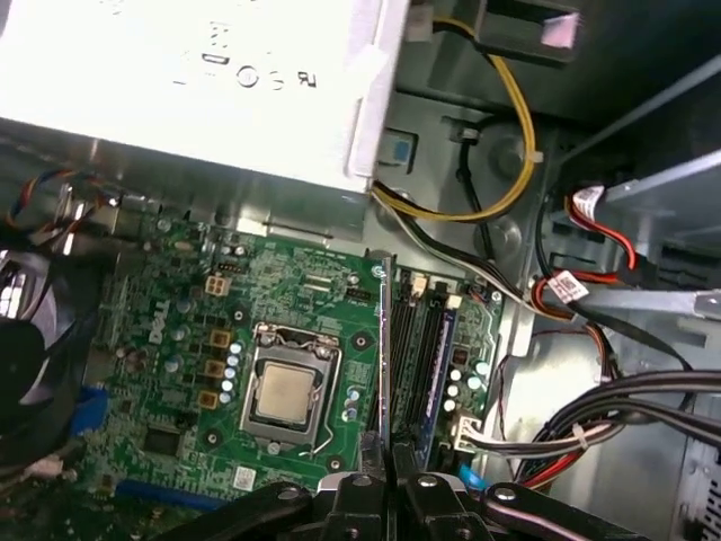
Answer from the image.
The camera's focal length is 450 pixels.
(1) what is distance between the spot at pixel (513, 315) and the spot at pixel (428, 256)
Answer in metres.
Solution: 0.064 metres.
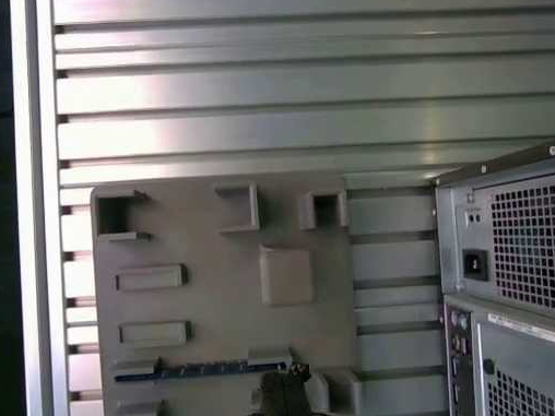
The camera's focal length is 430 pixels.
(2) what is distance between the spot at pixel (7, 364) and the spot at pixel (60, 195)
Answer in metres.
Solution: 0.997 metres.
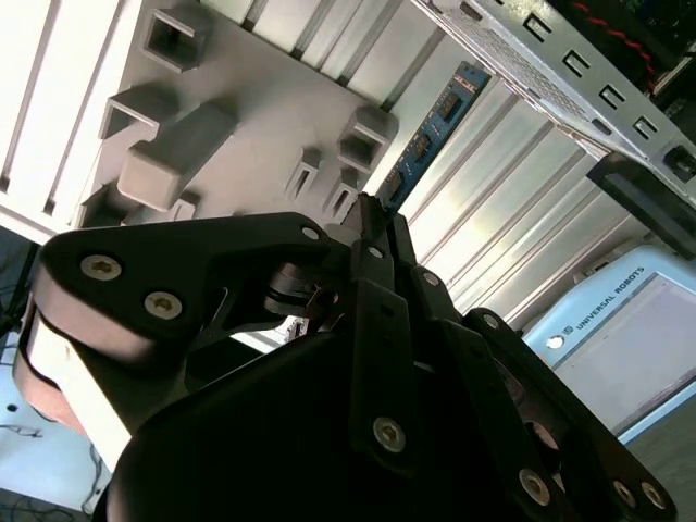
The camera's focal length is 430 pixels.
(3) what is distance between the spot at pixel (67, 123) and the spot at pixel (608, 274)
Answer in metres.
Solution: 0.479 metres.
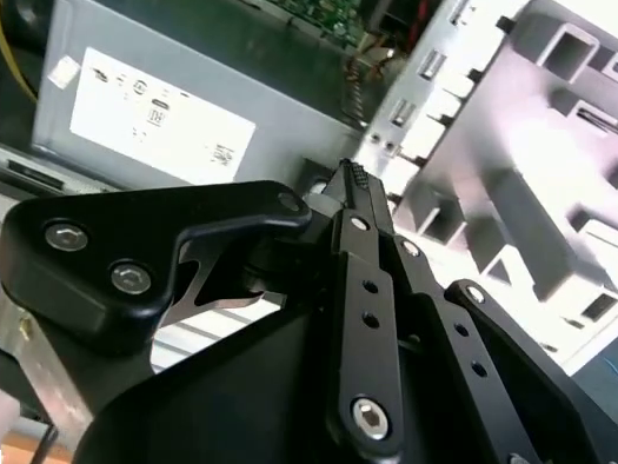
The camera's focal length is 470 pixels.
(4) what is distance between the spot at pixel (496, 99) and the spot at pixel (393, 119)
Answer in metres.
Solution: 0.195 metres.
